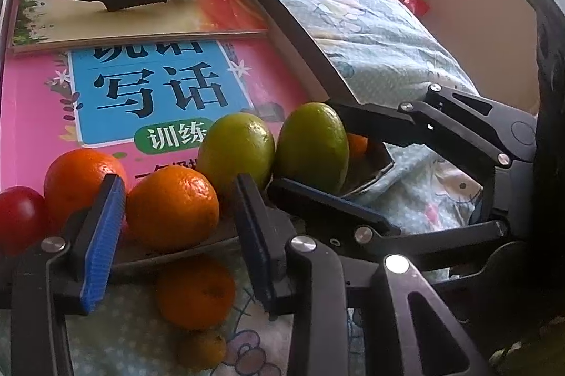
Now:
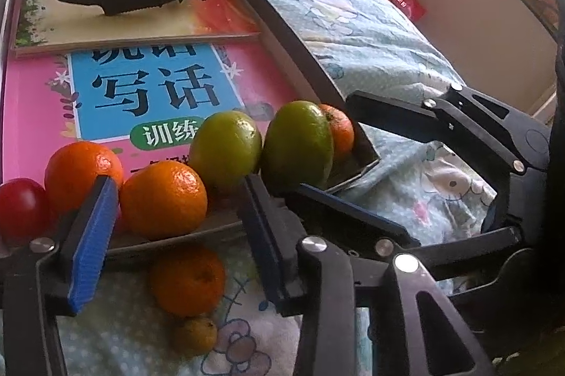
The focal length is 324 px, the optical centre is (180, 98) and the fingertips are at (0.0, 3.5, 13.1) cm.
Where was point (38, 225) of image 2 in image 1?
[37, 235]
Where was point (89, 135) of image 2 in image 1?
[90, 138]
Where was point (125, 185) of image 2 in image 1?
[130, 192]
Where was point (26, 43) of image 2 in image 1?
[24, 41]
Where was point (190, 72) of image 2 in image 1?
[196, 71]
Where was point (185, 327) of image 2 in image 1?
[192, 341]
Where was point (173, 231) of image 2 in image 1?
[180, 242]
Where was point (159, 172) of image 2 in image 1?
[165, 178]
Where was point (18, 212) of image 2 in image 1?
[15, 223]
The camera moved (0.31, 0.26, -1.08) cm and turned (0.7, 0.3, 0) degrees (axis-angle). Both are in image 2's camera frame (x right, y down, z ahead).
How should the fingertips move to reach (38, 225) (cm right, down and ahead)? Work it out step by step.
Same point in image 1: (37, 235)
Lens distortion: too large to triangulate
Depth ≈ 12.9 cm
Right of the camera ≈ -6.5 cm
Down from the camera ≈ 5.8 cm
Offset = (right, down, depth) - fingertips = (-6.5, 5.8, 12.9) - (0.0, 3.5, 13.1) = (-6.5, 2.3, -0.2) cm
Would the fingertips close on that exact spot? no
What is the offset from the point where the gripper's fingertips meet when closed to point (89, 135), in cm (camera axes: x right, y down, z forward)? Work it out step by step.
Same point in image 1: (90, 138)
Lens distortion: small
Without the rotation = (90, 138) rotated by (-0.7, -0.3, 0) degrees = (88, 142)
Parallax in y = 142 - 135 = 7 px, too small to triangulate
Depth ≈ 18.8 cm
Right of the camera ≈ -5.5 cm
Down from the camera ≈ 2.2 cm
Offset = (right, down, depth) - fingertips = (-5.5, 2.2, 18.8) - (0.0, 3.5, 13.1) = (-5.5, -1.3, 5.7) cm
Would the fingertips close on that exact spot? no
